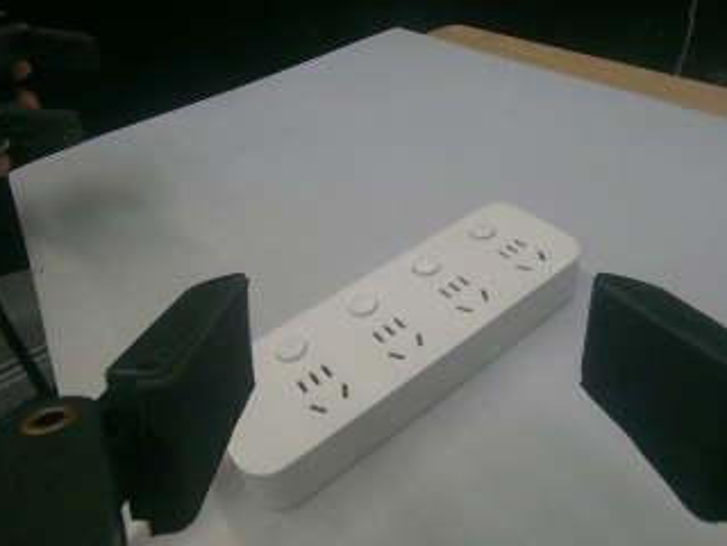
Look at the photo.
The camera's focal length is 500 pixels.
I want the one farther from the camera, pixel column 439, row 410 or pixel column 644, row 142. Answer: Pixel column 644, row 142
Can you tell me which is farther away, pixel column 469, row 428 or pixel column 585, row 142? Answer: Pixel column 585, row 142
Could you tell me how far apart pixel column 196, row 385 and pixel column 525, row 331 really are? Answer: 22.0 cm
For this image, determine the depth of pixel column 196, row 385. Answer: 7.2 cm
Say the depth of pixel column 525, row 331. Answer: 26.1 cm
